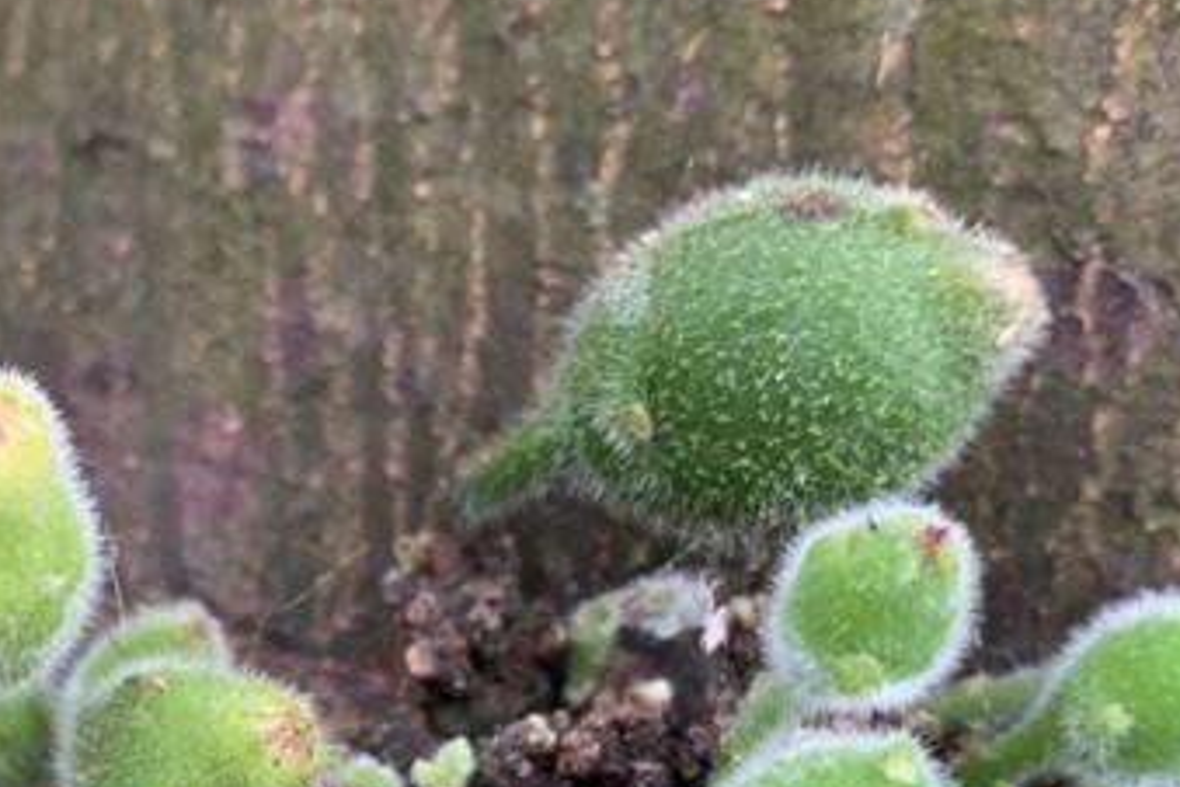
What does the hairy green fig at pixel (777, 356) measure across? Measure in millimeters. 23mm
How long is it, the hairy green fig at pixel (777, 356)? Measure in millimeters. 41mm
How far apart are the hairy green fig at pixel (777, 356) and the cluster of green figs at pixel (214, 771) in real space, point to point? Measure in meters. 0.048m
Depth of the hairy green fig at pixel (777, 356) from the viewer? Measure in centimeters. 22.5cm
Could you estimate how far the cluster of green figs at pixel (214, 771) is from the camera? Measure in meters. 0.226m
